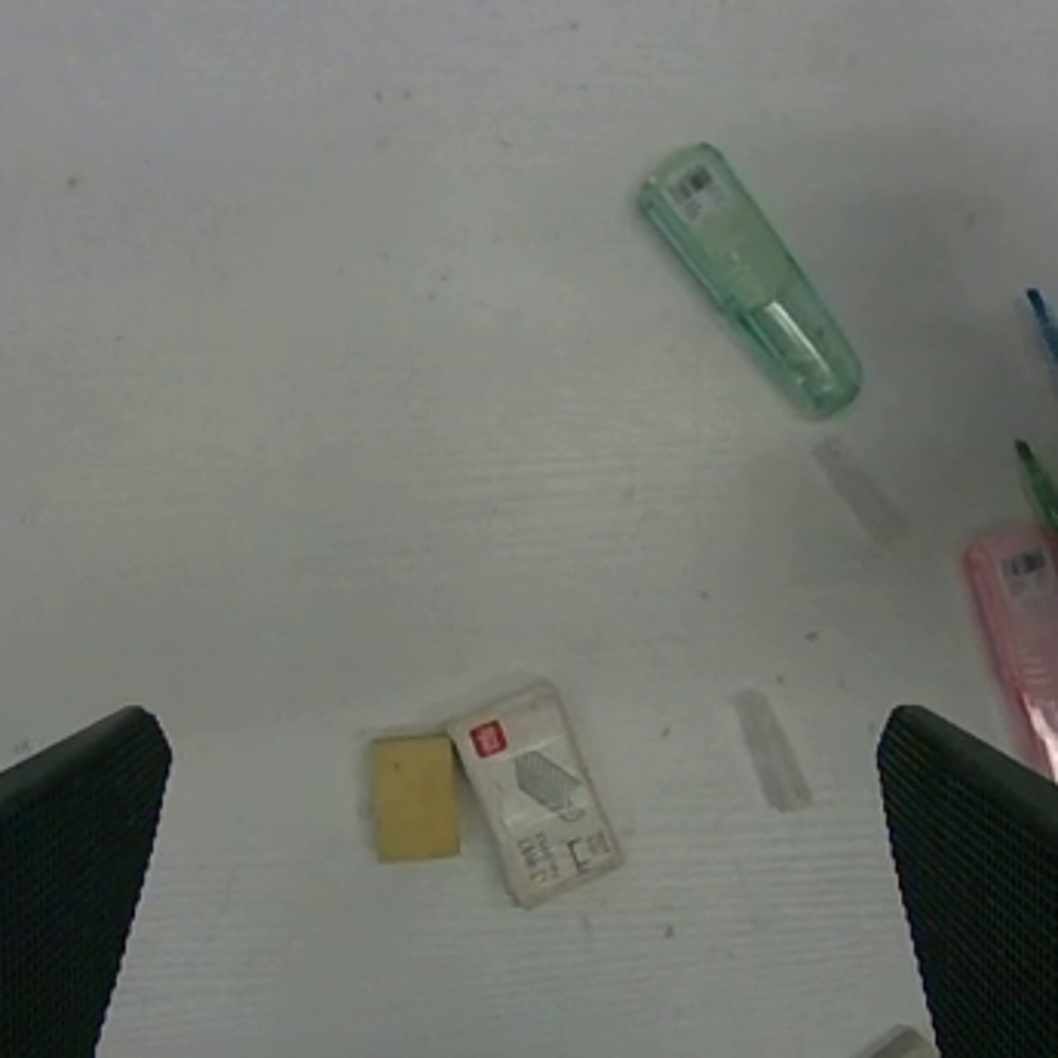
what is distance of the eraser at (415, 811) to the camera
(in cm)
31.7
Length of the eraser at (415, 811) (cm)?
3.2
How wide must the gripper open to fit around the eraser at (415, 811) (cm)?
2.1
